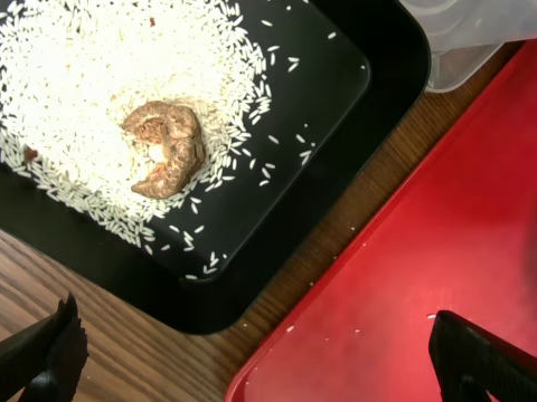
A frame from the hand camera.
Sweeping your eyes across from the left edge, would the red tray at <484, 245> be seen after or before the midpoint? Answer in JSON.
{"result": "after"}
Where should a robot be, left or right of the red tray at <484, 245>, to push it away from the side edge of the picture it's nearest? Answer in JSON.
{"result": "right"}
